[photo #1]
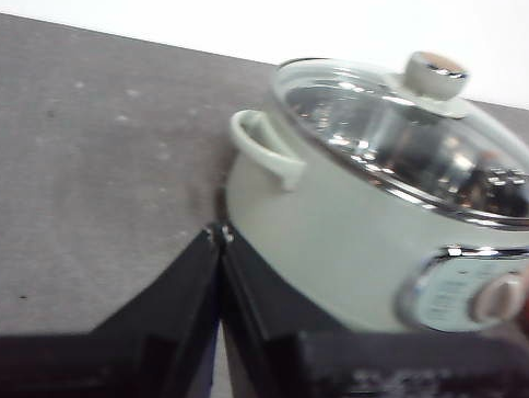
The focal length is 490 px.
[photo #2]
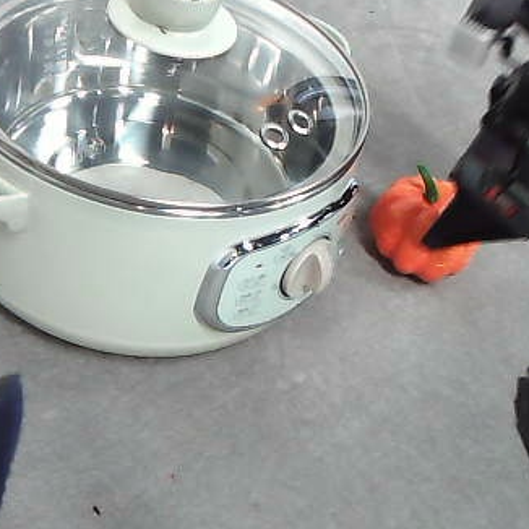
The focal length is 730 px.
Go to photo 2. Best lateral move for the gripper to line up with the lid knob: left.
